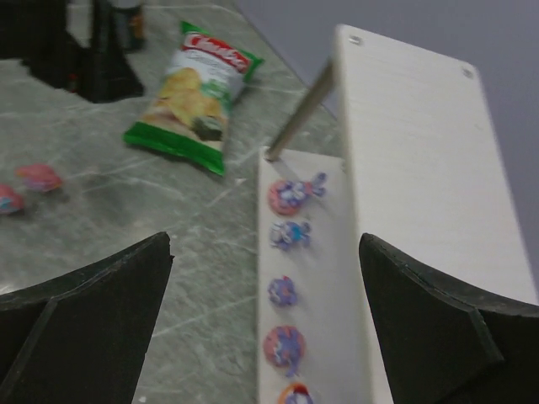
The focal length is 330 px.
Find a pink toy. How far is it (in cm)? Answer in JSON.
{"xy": [40, 177], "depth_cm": 47.9}
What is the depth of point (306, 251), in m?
0.57
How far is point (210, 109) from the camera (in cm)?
57.9
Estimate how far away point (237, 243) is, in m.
0.60
